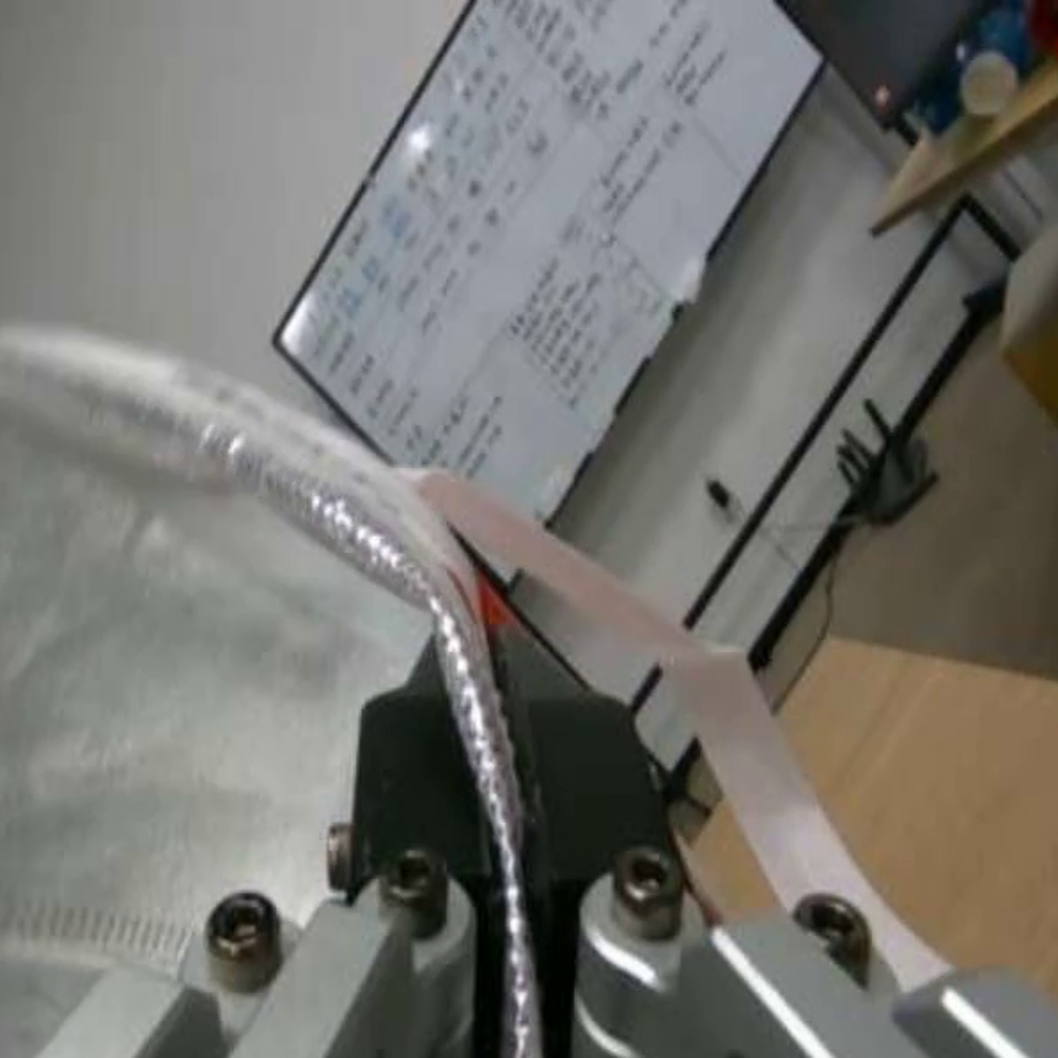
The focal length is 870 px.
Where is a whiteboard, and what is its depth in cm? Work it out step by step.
Pixel: (530, 227)
Endpoints: (399, 124), (694, 297)
Size in the image = √((694 - 399)² + (297 - 124)²) = 342 px
True size ≈ 90.9 cm
Distance = focal length · true size / size in the image = 870 · 90.9 / 342 = 231.2 cm
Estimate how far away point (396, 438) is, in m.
2.455
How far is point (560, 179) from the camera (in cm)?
241.6
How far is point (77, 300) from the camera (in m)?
2.525
